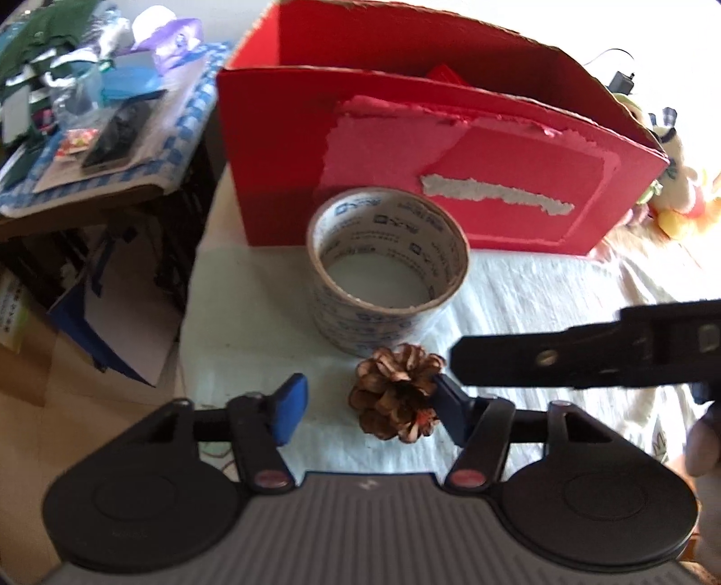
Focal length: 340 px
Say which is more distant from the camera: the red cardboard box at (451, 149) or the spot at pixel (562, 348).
red cardboard box at (451, 149)

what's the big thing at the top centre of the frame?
open red cardboard box

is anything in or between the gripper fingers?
pine cone between them, grip unclear

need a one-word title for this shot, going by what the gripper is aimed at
Pinecone

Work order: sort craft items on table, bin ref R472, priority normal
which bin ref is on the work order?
R472

